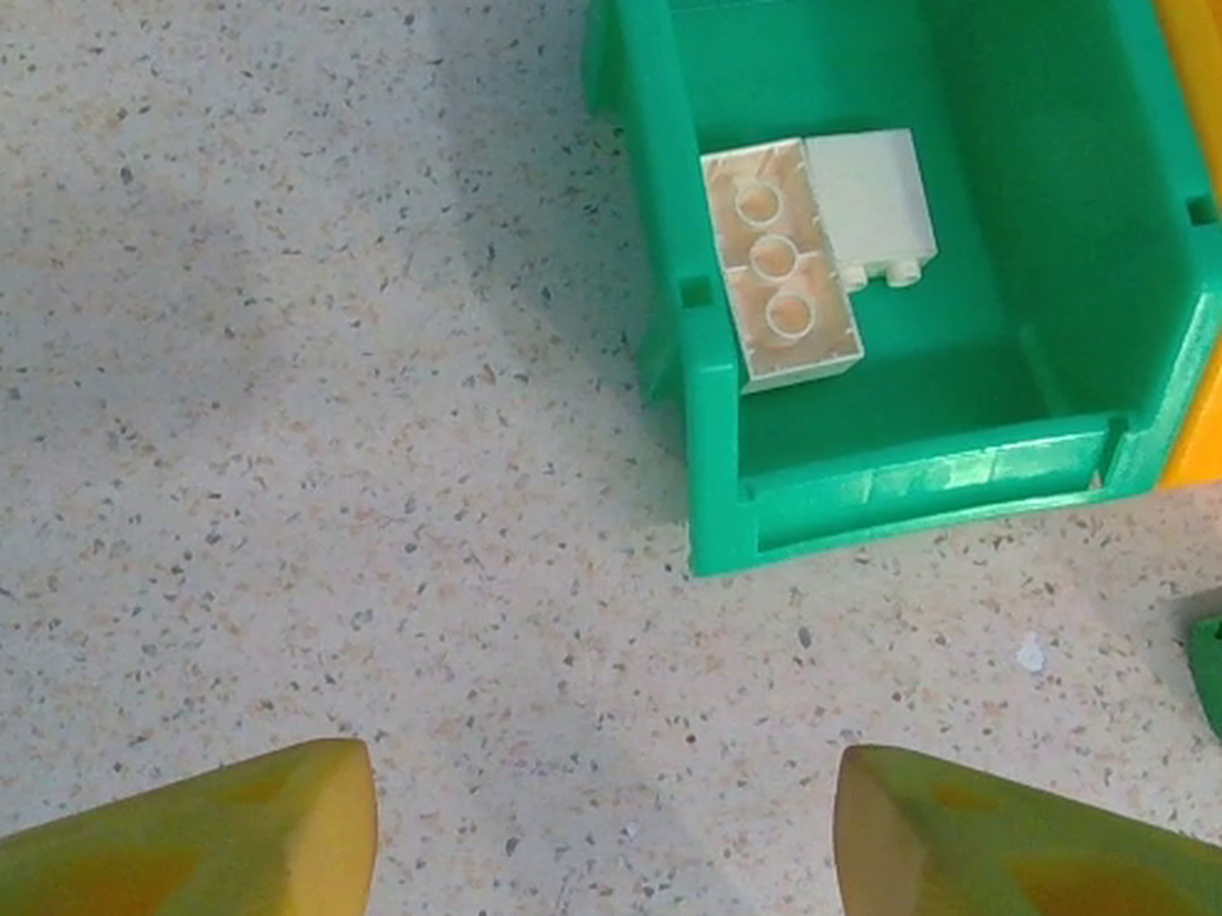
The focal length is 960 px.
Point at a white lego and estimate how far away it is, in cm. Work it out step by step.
Location: (791, 307)
Edges: (759, 147), (805, 378)
Apparent size = sqrt((805 - 759)^2 + (378 - 147)^2) = 236 px
Real size: about 6.5 cm
Depth = focal length * real size / apparent size = 960 * 6.5 / 236 = 26.4 cm
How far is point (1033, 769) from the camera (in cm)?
25.7
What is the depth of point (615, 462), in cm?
26.8
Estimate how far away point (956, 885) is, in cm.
6.4
